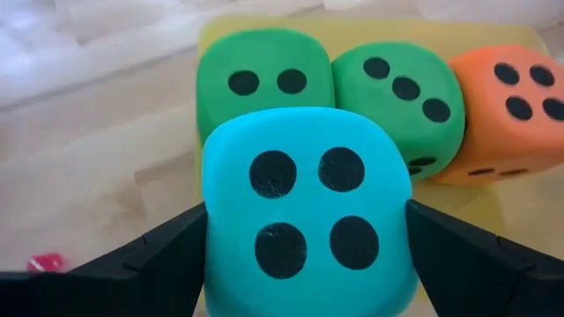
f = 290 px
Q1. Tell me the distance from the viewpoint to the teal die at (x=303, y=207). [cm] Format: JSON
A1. {"estimate_cm": 9.3}

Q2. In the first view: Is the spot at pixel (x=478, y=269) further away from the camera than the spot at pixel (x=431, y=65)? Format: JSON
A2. {"estimate": false}

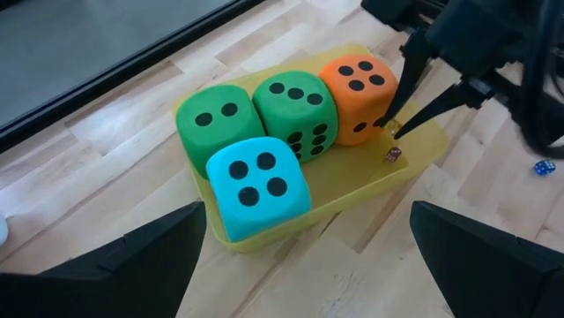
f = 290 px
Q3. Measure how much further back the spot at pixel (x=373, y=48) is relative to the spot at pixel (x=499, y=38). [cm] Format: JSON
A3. {"estimate_cm": 29.2}

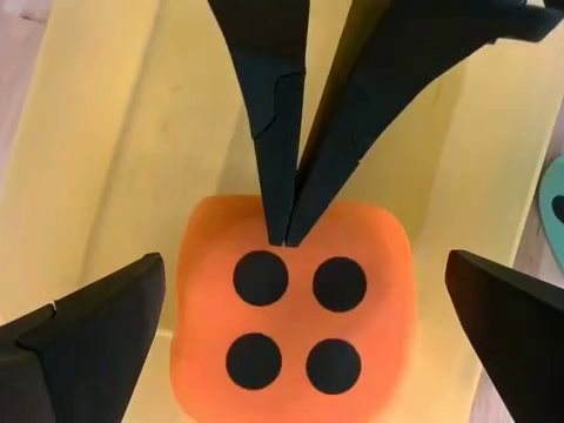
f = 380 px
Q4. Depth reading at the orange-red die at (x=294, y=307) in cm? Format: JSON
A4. {"estimate_cm": 12.4}

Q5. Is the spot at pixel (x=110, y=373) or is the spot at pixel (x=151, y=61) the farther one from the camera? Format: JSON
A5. {"estimate": "spot at pixel (x=151, y=61)"}

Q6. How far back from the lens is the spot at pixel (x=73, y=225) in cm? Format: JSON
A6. {"estimate_cm": 19.5}

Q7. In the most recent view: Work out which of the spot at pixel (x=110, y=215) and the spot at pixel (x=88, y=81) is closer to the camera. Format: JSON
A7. {"estimate": "spot at pixel (x=88, y=81)"}

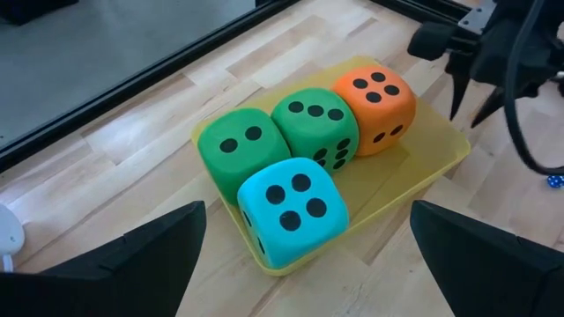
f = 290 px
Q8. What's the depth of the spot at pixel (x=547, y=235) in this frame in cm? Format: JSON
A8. {"estimate_cm": 31.2}

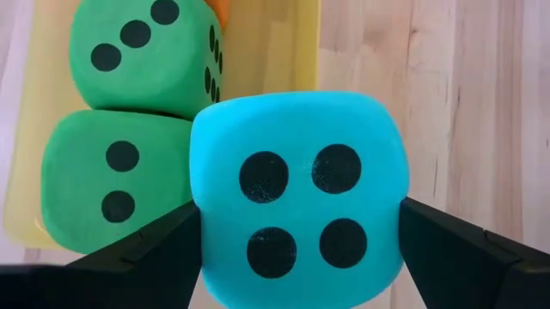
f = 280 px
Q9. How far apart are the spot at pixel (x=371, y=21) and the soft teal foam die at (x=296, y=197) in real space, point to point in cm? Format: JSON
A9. {"estimate_cm": 23.6}

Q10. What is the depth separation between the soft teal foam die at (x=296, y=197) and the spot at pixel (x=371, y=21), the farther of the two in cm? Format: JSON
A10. {"estimate_cm": 16.9}

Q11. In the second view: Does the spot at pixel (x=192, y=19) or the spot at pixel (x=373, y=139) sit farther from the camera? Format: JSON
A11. {"estimate": "spot at pixel (x=192, y=19)"}

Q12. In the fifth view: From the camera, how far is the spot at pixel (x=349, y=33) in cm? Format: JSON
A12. {"estimate_cm": 25.9}

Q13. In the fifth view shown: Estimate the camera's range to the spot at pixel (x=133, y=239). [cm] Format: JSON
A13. {"estimate_cm": 6.9}

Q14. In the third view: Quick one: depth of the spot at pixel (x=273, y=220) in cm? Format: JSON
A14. {"estimate_cm": 10.9}

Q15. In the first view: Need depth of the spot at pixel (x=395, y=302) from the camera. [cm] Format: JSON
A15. {"estimate_cm": 9.1}

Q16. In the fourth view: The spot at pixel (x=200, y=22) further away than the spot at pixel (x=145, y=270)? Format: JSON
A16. {"estimate": true}

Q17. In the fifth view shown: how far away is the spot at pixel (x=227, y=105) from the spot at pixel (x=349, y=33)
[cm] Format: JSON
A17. {"estimate_cm": 20.9}

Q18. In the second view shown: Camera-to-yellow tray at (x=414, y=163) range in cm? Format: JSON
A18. {"estimate_cm": 35.2}

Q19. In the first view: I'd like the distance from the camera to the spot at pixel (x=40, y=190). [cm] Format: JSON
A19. {"estimate_cm": 21.3}

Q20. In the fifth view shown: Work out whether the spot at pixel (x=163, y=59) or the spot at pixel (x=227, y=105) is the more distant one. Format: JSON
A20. {"estimate": "spot at pixel (x=163, y=59)"}

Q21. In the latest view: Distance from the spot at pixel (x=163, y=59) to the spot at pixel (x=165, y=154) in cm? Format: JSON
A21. {"estimate_cm": 5.5}

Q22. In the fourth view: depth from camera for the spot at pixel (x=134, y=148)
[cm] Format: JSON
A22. {"estimate_cm": 38.0}

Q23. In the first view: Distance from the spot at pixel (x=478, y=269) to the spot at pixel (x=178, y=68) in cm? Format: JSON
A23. {"estimate_cm": 25.6}

